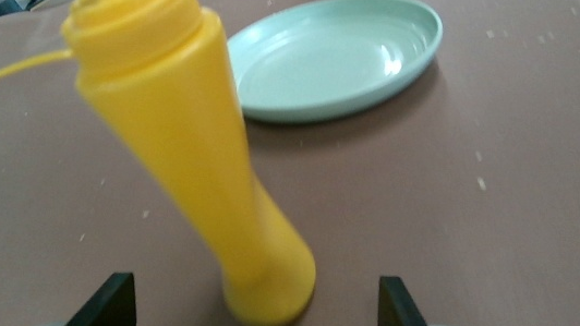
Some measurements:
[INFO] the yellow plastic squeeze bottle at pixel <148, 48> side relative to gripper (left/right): left
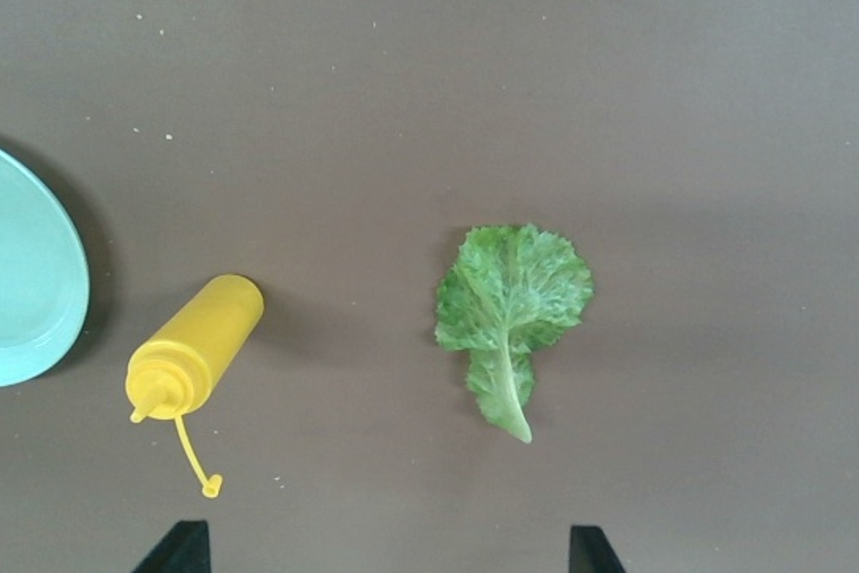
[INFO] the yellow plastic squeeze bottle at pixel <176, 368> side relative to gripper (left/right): left
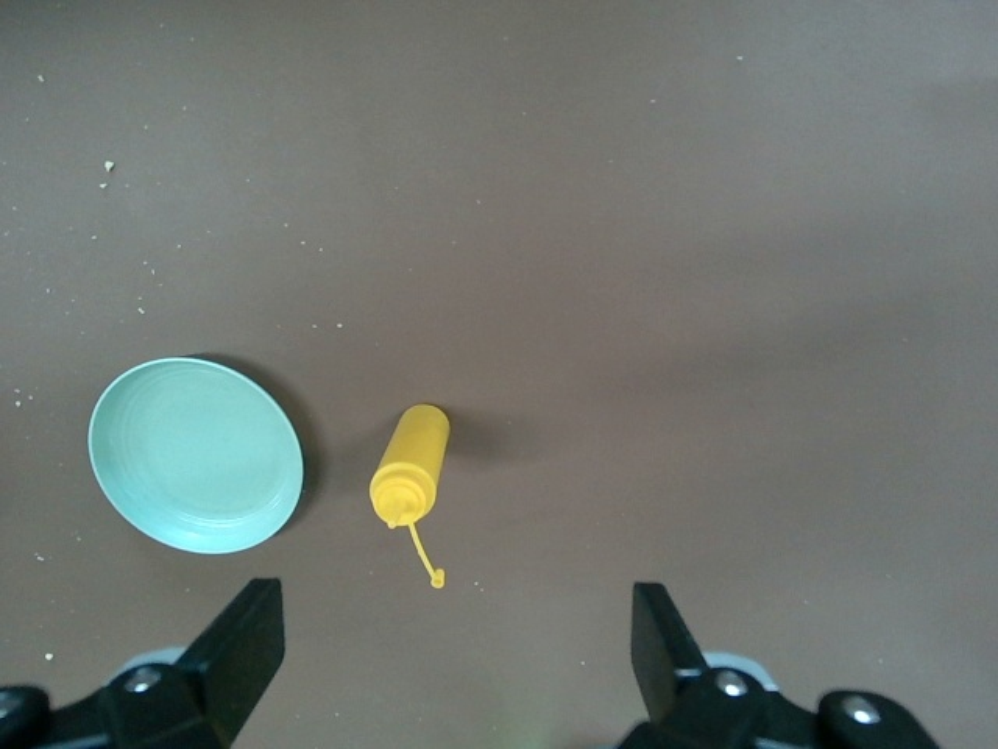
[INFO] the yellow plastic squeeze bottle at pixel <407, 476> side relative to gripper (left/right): left
